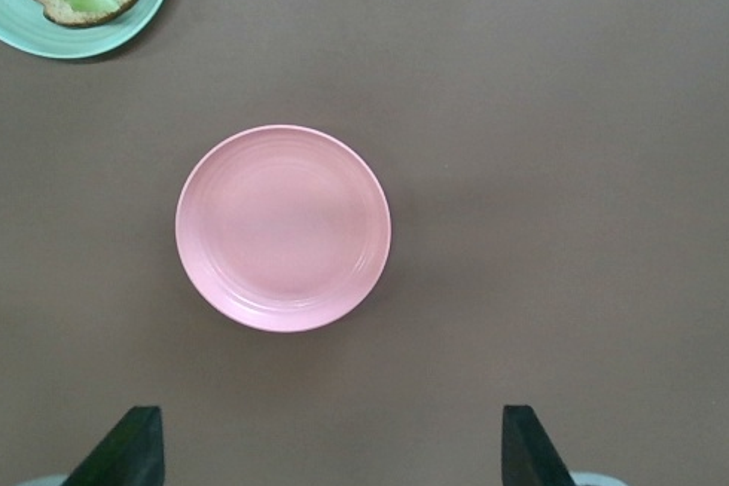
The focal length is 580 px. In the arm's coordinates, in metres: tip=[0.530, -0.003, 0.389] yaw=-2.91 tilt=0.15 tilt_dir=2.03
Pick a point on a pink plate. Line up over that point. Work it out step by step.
Pink plate: at (281, 225)
Going straight down, the gripper lands at: (344, 173)
Offset right in the picture: about -0.062 m
Offset up in the picture: about -0.050 m
Picture right, in the arm's axes = (cos(yaw), sin(yaw)) = (cos(-2.91), sin(-2.91)) = (-0.973, -0.230)
Picture up, in the arm's axes = (-sin(yaw), cos(yaw)) = (0.230, -0.973)
Move = offset right * picture right + offset up * picture up = -0.062 * (-0.973, -0.230) + (-0.050) * (0.230, -0.973) = (0.049, 0.063) m
Goal = tip + move = (0.530, -0.003) + (0.049, 0.063) = (0.579, 0.060) m
Length of the move = sqrt(0.049^2 + 0.063^2) = 0.080 m
Lined up before moving (within 0.02 m)? 0.080 >= 0.02, so no
